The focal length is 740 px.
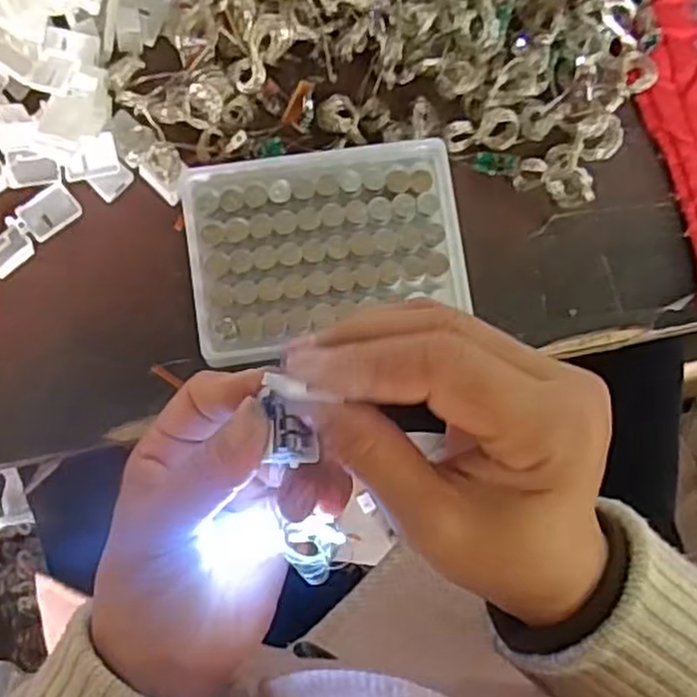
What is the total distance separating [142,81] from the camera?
38.6 centimetres

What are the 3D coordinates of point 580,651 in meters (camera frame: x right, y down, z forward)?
(0.078, 0.104, 0.248)

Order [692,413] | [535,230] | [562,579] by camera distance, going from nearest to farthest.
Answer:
1. [562,579]
2. [535,230]
3. [692,413]

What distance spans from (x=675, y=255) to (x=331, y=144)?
0.19 meters

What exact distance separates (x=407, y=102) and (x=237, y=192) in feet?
0.34

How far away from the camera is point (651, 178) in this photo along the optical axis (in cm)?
41.3

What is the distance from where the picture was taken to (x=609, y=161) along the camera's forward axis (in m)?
0.41

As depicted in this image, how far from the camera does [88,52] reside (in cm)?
37.5

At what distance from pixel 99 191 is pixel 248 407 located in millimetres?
194

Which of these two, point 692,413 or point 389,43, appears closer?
point 389,43

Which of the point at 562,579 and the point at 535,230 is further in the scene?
the point at 535,230

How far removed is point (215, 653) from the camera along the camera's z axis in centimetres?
25.8

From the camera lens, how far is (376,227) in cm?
36.7

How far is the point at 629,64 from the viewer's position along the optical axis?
406 millimetres

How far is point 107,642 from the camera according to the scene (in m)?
0.26

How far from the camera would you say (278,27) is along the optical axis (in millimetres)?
375

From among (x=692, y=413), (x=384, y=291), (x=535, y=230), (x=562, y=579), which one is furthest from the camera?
(x=692, y=413)

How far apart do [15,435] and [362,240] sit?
19.7cm

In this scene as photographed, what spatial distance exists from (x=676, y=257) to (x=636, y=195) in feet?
0.13

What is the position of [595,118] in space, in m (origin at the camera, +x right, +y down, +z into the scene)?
(0.122, -0.113, 0.399)

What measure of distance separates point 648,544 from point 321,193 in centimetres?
21.3

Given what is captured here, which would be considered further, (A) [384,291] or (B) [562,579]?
(A) [384,291]

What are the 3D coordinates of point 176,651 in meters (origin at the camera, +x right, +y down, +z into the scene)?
(-0.063, 0.110, 0.253)
